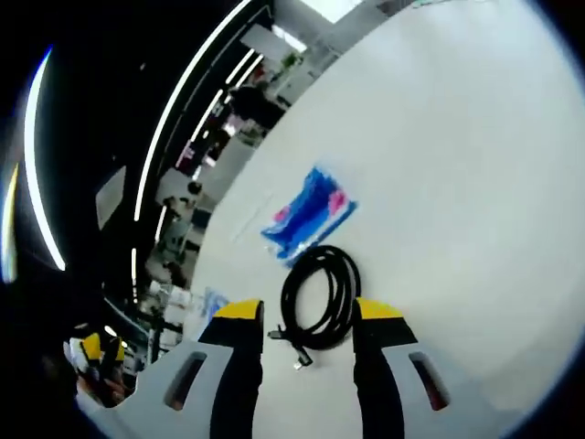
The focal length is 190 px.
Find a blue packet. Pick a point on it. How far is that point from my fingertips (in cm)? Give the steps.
Where the fingertips would meet: at (318, 293), depth ≈ 12.8 cm
Blue packet: at (305, 221), depth ≈ 25.8 cm
Ahead = object depth - fingertip depth = 25.8 - 12.8 = 13.0 cm
Right of the fingertips ≈ -0.7 cm
Down from the fingertips ≈ -4.5 cm
Distance = √(ahead² + right² + down²) = √(13.0² + (-0.7)² + (-4.5)²) = 13.8 cm
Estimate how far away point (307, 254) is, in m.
0.22
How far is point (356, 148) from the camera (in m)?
0.26
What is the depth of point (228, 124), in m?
2.96
